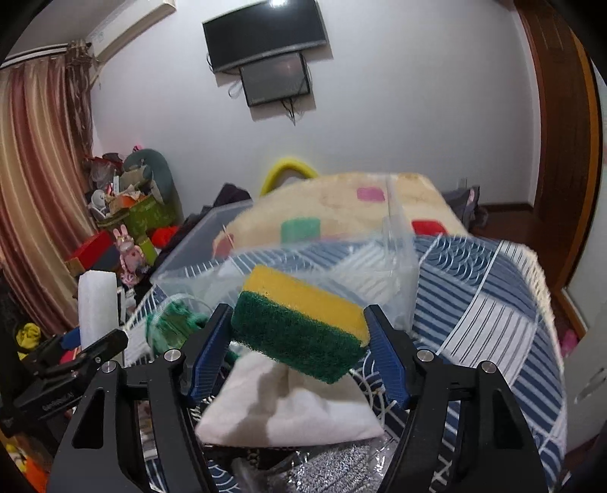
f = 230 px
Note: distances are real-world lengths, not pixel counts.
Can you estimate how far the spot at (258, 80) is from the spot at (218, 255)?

~1.288 m.

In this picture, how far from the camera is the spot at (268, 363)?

~0.153 m.

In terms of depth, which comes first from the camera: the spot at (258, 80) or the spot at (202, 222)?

The spot at (202, 222).

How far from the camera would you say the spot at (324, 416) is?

~0.104 m.

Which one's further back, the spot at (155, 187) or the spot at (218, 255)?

The spot at (155, 187).

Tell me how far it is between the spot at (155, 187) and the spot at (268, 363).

~1.713 m.

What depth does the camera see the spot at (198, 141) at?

~1.418 m.

